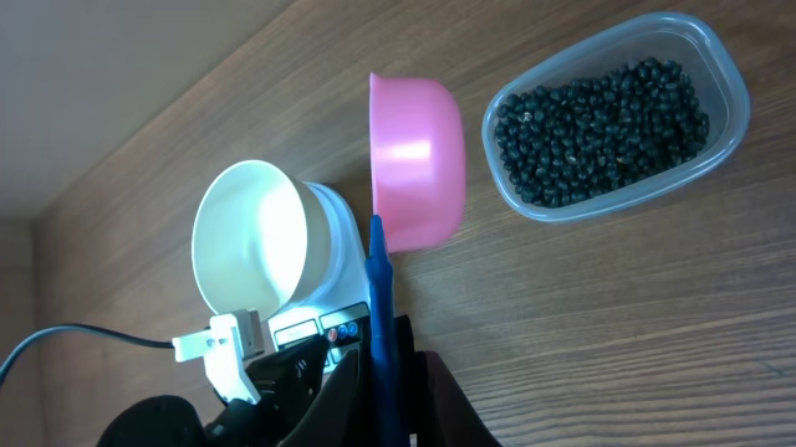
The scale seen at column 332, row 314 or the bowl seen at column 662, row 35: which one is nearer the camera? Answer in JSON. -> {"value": "bowl"}
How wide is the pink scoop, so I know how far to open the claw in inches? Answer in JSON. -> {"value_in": 1.3}
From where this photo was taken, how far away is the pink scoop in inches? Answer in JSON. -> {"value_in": 5.5}
